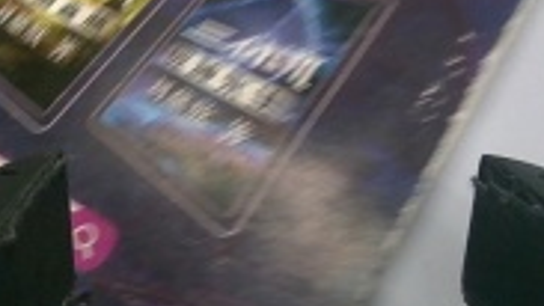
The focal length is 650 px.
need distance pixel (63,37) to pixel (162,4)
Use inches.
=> Roughly 1.0 inches.
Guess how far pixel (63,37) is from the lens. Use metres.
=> That's 0.148 metres.
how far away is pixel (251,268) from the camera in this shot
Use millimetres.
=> Roughly 117 millimetres.
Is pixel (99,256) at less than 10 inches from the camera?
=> yep
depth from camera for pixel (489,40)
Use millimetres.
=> I'd say 146 millimetres.
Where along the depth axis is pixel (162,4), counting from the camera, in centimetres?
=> 15.3 centimetres from the camera.
